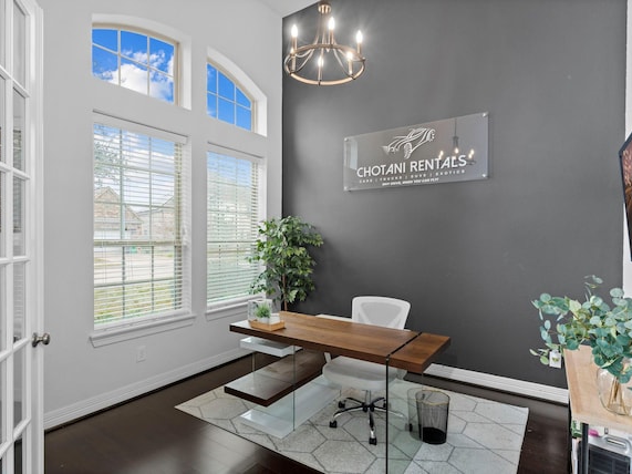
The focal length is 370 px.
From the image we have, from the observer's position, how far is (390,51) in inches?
151

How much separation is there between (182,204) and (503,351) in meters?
3.24

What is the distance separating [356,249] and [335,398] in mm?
1623

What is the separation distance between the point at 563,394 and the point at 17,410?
3590mm

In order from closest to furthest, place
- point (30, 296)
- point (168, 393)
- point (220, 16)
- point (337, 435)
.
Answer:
point (30, 296) → point (337, 435) → point (168, 393) → point (220, 16)

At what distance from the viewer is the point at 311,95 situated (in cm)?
441

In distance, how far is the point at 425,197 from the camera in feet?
11.9

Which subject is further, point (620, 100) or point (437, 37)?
point (437, 37)

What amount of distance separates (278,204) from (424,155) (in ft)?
6.18

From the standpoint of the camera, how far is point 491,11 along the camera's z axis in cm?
326

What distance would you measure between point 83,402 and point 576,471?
317 centimetres

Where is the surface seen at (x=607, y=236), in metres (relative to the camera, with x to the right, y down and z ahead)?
(2.25, 0.00, 2.81)

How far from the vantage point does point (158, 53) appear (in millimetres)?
3506

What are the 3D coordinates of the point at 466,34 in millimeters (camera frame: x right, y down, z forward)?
(1390, -1862, 3379)

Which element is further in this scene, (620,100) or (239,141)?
(239,141)

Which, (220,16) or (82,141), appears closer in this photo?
(82,141)

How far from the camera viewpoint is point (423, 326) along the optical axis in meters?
3.63

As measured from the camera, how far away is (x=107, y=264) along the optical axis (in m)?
3.05

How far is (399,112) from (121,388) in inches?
141

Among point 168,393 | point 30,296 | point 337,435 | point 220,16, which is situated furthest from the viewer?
point 220,16

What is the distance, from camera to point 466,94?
3390 millimetres

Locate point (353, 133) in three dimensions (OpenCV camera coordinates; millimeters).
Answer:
(420, -1148, 4093)

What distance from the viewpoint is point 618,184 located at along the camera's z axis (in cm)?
276
